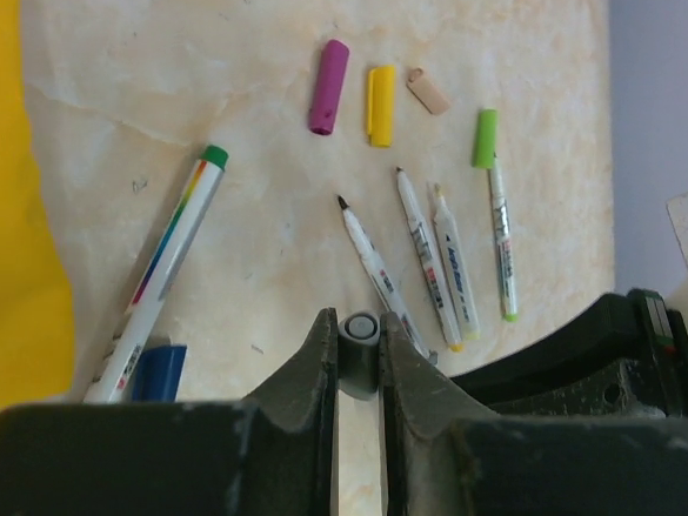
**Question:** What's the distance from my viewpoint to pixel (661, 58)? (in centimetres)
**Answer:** It's about 52.5 centimetres away.

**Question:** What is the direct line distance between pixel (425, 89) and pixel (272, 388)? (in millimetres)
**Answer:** I'd say 225 millimetres.

